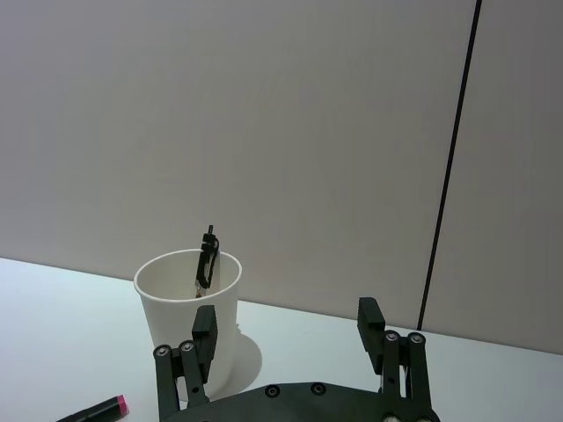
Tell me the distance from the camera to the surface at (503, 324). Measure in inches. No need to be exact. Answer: 14
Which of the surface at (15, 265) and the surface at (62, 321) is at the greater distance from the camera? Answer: surface at (15, 265)
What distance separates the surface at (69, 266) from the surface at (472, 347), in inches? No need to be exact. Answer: 21
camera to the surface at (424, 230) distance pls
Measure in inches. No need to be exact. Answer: 14
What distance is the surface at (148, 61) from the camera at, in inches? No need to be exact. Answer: 15
